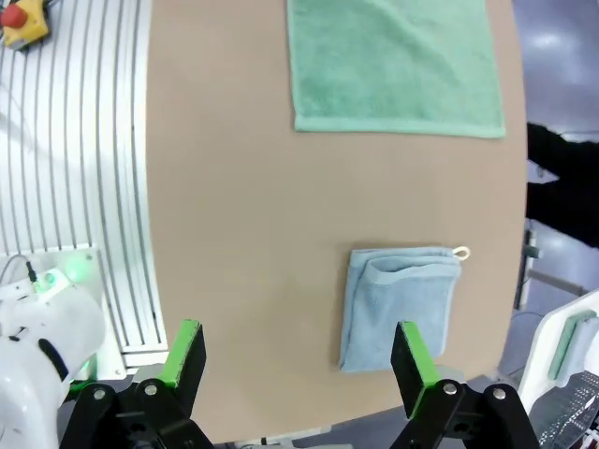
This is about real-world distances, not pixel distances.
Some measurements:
Q1. Checking: how far is the spot at x=474, y=311 from the spot at x=518, y=28?
A1. 1932 millimetres

Q2. I'm trying to figure out if the spot at x=270, y=299 or the spot at x=357, y=403 is closer to the camera. Which?
A2. The spot at x=270, y=299

Q3. Checking: how far is the spot at x=474, y=311 from my camera right now?
A3. 524 millimetres

Q4. Guess how far the spot at x=273, y=399 is from the lens.
A4. 450 millimetres

Q5. Is the spot at x=518, y=28 nearer the camera than the spot at x=122, y=272, or is it the reverse?
A5. The spot at x=122, y=272

Q6. What depth would a depth sensor at the camera report for the spot at x=489, y=281?
A6. 520 millimetres

Q7. Can you measure the spot at x=270, y=299 to the spot at x=122, y=272?
A7. 263 millimetres

Q8. Find the real distance, not the image one, between the spot at x=357, y=403 and the spot at x=489, y=281.
A8. 303 millimetres

